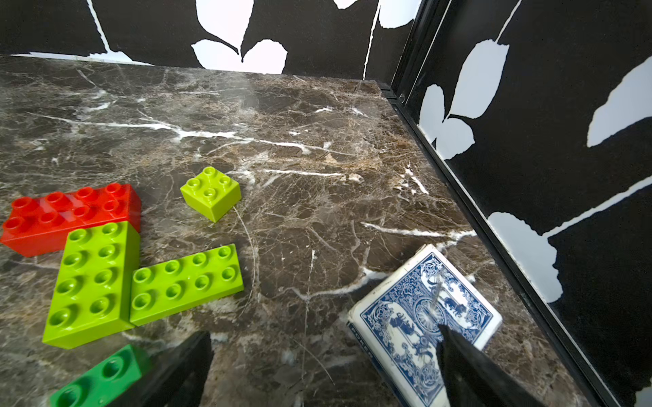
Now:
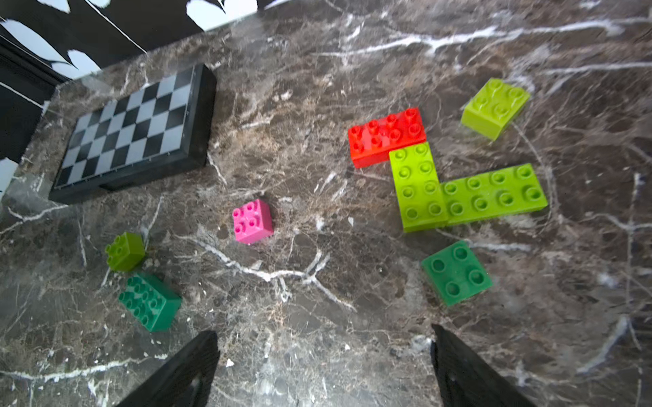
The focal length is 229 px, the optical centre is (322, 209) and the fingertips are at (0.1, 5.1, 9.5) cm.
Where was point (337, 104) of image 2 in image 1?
[39, 172]
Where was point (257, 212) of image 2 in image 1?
out of view
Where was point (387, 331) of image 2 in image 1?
out of view
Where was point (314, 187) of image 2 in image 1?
out of view
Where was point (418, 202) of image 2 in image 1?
[80, 300]
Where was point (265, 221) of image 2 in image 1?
out of view
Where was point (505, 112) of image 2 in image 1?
[214, 195]
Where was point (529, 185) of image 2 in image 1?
[227, 265]
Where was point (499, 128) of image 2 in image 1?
[209, 209]
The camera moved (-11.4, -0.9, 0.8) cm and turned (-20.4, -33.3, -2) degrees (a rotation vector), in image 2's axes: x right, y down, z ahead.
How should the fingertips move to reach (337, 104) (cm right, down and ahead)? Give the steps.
Same point in image 1: (39, 172)
Lens distortion: small
With the camera's turn undone = (39, 172) rotated by (20.4, 33.3, 2) degrees = (239, 104)
Parallax in x = 239 - 337 = -98 px
Pixels from centre = 239 - 322 = -83 px
Depth = (focal length · move right - pixels from centre · move ahead) / parallax = (229 · (-11.4) - (-83) · 0.8) / (-98) = (-2610.6 - (-66.4)) / (-98) = -2544.2 / (-98) = 26.0 cm
Right of the camera ≈ 1.7 cm
Down from the camera ≈ -11.1 cm
Offset = (right, down, depth) - fingertips = (1.7, -11.1, 26.0) - (0.1, 5.1, 9.5) = (1.6, -16.2, 16.5) cm
Between the fingers? no
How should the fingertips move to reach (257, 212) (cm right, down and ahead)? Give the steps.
Same point in image 1: out of view, so can't triangulate
Depth by eye ≈ 22.5 cm
Right of the camera = (x - centre x) · depth / focal length = (257 - 322) · 22.5 / 229 = -6.4 cm
Down from the camera = (y - centre y) · depth / focal length = (212 - 209) · 22.5 / 229 = 0.3 cm
Offset = (right, down, depth) - fingertips = (-6.4, 0.3, 22.5) - (0.1, 5.1, 9.5) = (-6.5, -4.8, 13.0) cm
Between the fingers? no
